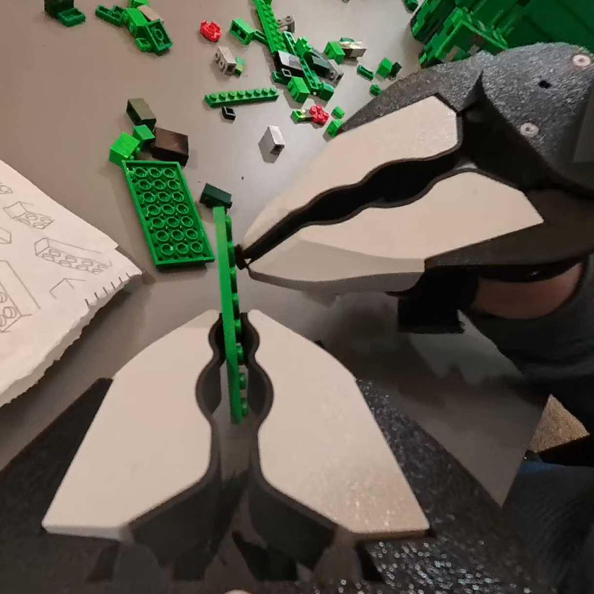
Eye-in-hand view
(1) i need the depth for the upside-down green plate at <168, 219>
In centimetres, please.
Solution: about 20.2 centimetres
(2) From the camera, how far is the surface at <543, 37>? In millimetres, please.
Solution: about 547 millimetres
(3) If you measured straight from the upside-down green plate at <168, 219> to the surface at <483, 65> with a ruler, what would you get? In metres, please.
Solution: about 0.145 metres
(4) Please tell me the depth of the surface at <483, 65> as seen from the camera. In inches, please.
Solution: about 6.9 inches
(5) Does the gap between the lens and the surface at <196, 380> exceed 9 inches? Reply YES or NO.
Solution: NO
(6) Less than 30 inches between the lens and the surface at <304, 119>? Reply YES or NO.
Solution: YES
